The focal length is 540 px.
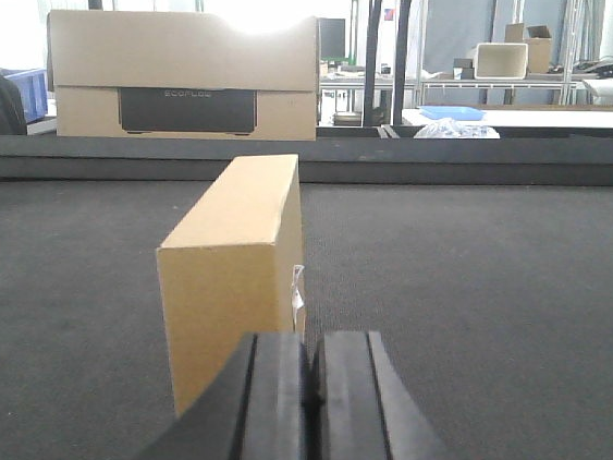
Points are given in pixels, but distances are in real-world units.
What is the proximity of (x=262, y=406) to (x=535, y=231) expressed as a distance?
729mm

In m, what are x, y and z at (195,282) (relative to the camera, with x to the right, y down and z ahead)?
(-0.050, 0.024, 0.242)

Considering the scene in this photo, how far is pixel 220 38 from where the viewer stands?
96.9 cm

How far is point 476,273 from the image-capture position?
0.607 m

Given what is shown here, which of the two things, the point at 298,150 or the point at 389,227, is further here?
the point at 298,150

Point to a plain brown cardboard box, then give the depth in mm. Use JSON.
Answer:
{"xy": [238, 264], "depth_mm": 246}

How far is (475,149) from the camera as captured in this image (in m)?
0.995

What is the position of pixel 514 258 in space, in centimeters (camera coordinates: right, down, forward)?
(24.8, 3.4, 64.9)

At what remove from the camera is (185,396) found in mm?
292

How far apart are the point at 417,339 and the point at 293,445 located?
0.402 metres

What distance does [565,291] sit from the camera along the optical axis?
0.563 metres

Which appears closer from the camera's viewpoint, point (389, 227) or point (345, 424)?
point (345, 424)

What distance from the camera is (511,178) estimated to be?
39.70 inches

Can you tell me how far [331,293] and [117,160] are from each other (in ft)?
1.915

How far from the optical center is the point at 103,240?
68.3 cm

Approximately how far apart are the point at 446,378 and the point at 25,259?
48.3 cm

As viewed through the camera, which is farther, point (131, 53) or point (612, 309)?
point (131, 53)

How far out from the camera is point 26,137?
3.066 ft
